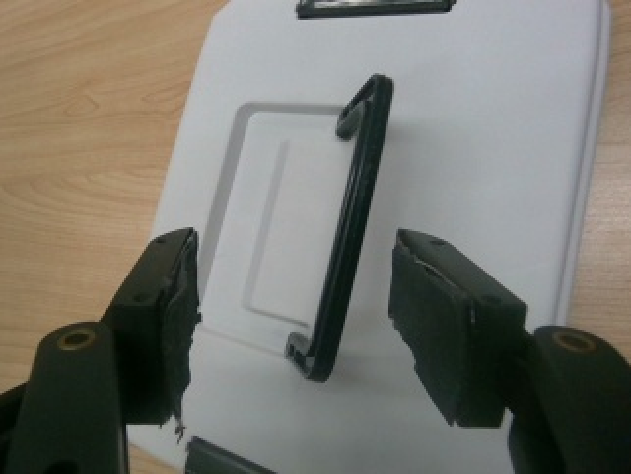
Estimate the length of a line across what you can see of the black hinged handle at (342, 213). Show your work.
Real size ≈ 10.5 cm
Endpoints: (305, 375), (375, 75)
Apparent size = √((375 - 305)² + (375 - 75)²) = 308 px
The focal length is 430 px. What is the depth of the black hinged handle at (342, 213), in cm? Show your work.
Distance from the camera = focal length · real size / apparent size = 430 · 10.5 / 308 = 14.7 cm
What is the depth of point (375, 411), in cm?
16.1
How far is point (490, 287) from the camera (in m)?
0.076
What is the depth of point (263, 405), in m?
0.178
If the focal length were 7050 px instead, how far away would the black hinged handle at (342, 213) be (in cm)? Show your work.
Distance from the camera = focal length · real size / apparent size = 7050 · 10.5 / 308 = 240.3 cm
